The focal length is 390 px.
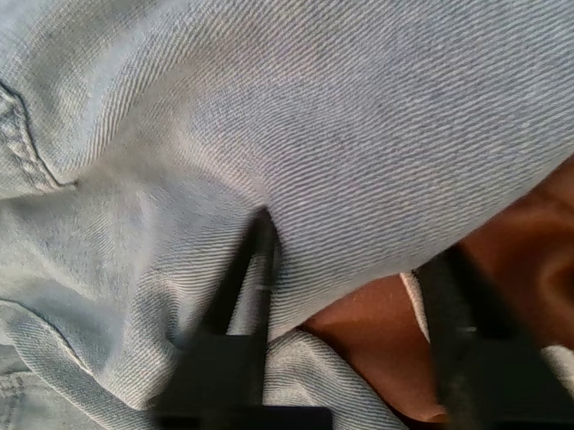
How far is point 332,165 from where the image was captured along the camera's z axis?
92mm

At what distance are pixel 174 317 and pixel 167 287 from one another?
0.010 meters

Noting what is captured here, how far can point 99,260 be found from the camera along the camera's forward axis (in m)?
0.146

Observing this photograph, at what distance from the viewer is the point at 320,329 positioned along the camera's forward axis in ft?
0.408

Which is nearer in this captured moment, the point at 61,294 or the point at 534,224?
the point at 534,224

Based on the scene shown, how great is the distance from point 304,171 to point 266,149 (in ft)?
0.039

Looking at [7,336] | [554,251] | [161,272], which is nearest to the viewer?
[554,251]

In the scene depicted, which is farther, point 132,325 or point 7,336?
point 7,336

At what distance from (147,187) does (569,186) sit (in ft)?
0.400

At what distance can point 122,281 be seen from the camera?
0.143 metres

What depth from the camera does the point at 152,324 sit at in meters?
0.126

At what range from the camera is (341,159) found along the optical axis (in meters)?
0.091

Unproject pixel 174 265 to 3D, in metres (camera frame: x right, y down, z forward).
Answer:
(-0.034, 0.016, 0.120)

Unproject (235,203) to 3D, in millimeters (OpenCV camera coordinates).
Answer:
(-14, -3, 112)

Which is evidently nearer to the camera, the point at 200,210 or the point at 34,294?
the point at 200,210

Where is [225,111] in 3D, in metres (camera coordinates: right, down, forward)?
(-0.016, -0.027, 0.102)

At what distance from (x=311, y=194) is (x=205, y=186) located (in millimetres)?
39

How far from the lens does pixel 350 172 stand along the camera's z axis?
0.090 m

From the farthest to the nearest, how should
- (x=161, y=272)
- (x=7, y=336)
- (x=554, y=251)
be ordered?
(x=7, y=336)
(x=161, y=272)
(x=554, y=251)

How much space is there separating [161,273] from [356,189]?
0.070 metres

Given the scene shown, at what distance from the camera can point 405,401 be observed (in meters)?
0.116

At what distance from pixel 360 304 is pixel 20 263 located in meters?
0.134

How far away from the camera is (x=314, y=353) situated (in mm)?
123
